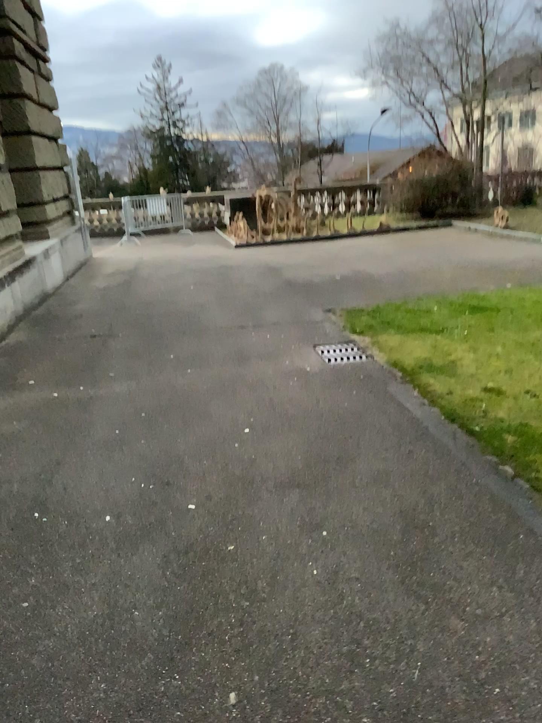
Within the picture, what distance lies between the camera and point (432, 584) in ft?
7.16

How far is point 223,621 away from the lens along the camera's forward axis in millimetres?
2064

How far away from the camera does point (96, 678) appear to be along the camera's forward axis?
1860mm

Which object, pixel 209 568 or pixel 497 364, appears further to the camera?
pixel 497 364

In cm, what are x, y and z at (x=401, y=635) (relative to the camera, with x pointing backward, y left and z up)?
(-196, -43, -92)

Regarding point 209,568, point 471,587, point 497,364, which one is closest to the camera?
point 471,587

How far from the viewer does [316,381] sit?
4.29 m

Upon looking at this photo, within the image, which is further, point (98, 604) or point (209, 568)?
point (209, 568)

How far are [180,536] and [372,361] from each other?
2481 mm

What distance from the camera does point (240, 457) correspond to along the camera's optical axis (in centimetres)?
323

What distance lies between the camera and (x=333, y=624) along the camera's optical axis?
79.6 inches

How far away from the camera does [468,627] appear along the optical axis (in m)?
1.98

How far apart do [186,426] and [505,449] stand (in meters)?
1.81

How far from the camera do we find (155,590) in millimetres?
2227

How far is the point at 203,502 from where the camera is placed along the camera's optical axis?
281 centimetres

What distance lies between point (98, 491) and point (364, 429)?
4.96 ft

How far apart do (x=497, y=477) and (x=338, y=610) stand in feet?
3.93

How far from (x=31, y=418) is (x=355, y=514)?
7.42 feet

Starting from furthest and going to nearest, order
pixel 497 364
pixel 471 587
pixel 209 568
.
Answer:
1. pixel 497 364
2. pixel 209 568
3. pixel 471 587

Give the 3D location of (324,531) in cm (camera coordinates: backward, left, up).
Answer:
(-254, -23, -75)

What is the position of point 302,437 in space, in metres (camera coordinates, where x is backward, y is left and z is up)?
(-3.43, -0.18, -0.48)

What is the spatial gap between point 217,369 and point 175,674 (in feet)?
9.48
